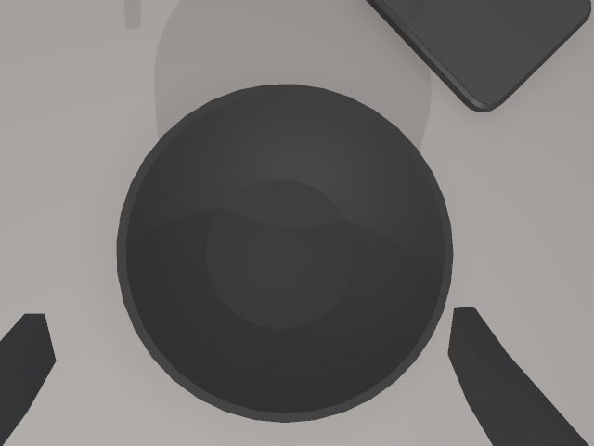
1. Tell me the distance from the viewpoint to the bowl at <284, 253>. Report lengths in cm. No need to be exact.
23
2. Depth of pixel <90, 389> from the viewer? Report lengths in cm. No need to be exact.
22
3. Estimate the camera's range to pixel <311, 43>. Report lengths in cm. No need to be exact.
24
4. Give me the range from the camera to pixel <181, 68>. Report lengths in cm. No need to be exact.
23
